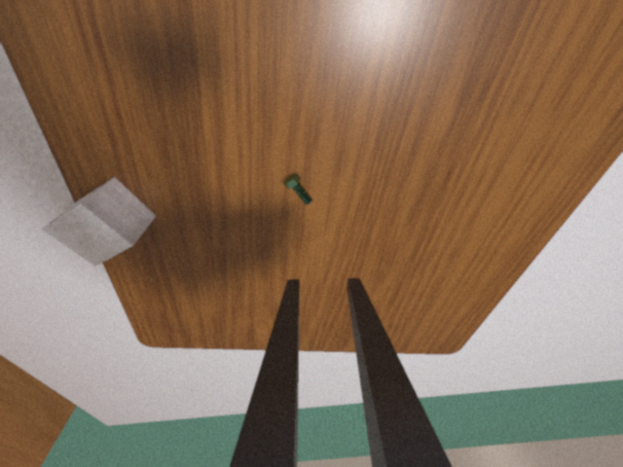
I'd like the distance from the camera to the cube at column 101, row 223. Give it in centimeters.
18.7 cm.
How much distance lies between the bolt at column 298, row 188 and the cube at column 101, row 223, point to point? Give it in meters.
0.141 m.
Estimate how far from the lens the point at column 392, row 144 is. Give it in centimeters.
20.5 cm.
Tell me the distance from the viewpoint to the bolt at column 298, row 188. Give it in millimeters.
213 mm.
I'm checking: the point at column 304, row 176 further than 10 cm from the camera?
Yes.
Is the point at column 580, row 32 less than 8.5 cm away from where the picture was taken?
No.
